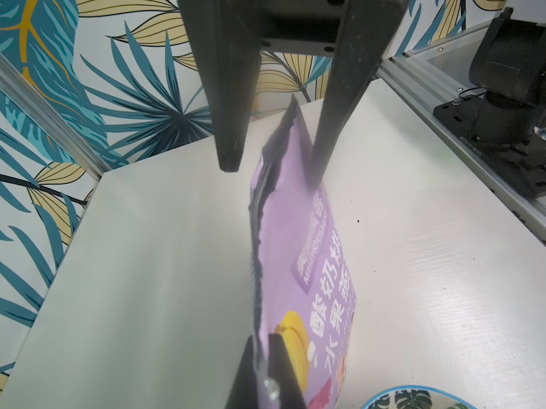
I need to know: is the spot at pixel (494, 113) nearer the camera than the spot at pixel (148, 141) is?
A: No B: Yes

B

Is the separation between the spot at pixel (105, 183) and the camera under 44 in?
A: Yes B: No

A

The spot at pixel (516, 302) — depth?
A: 9.8 in B: 5.1 in C: 36.7 in D: 19.0 in

A

Please tell me the depth of the spot at pixel (439, 208) as seen from the camera.
A: 5.0 in B: 13.0 in C: 8.1 in

B

Relative to the camera, is the spot at pixel (150, 233) farther off than the spot at pixel (199, 65)?
A: Yes B: No

A

